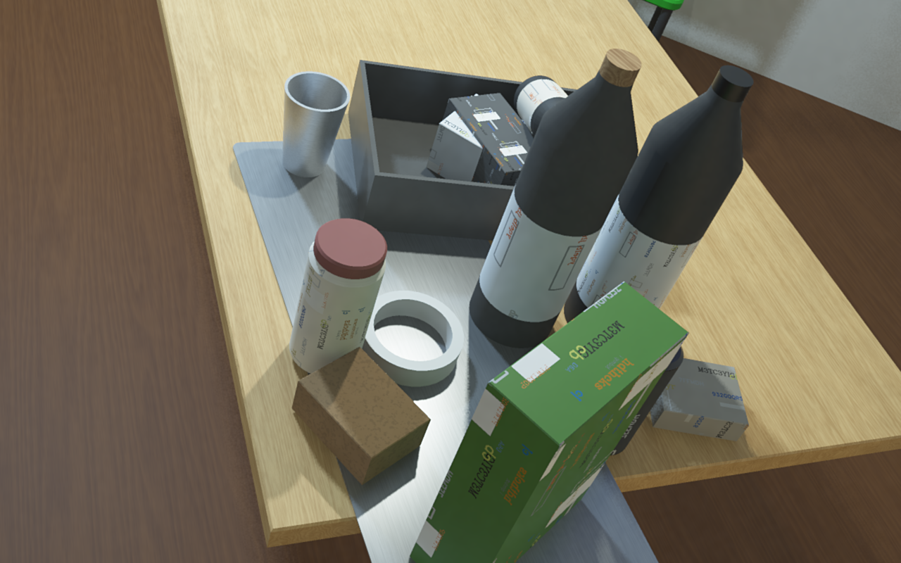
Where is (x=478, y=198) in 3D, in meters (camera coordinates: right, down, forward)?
(0.029, -0.087, 1.020)

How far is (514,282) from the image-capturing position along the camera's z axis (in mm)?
910

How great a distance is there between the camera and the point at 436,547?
747mm

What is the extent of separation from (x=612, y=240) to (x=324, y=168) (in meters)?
0.337

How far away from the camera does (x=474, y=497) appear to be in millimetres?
686

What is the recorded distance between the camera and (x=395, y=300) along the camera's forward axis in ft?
3.076

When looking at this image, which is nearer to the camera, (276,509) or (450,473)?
(450,473)

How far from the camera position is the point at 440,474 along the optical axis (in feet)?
2.761

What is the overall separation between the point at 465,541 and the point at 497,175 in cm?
45.6

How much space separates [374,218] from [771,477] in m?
1.439

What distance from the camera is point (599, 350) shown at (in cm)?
66.8

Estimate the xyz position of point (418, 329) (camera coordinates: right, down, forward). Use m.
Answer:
(-0.031, 0.046, 0.952)

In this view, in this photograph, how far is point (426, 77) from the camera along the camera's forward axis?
3.728 ft

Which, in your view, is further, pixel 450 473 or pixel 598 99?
pixel 598 99

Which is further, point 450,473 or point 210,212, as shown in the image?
point 210,212

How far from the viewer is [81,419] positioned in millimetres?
1800

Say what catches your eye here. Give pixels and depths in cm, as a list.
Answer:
- bottle (668,197): 85.9 cm
- box (702,402): 94.3 cm

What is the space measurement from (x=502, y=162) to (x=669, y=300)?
238 mm
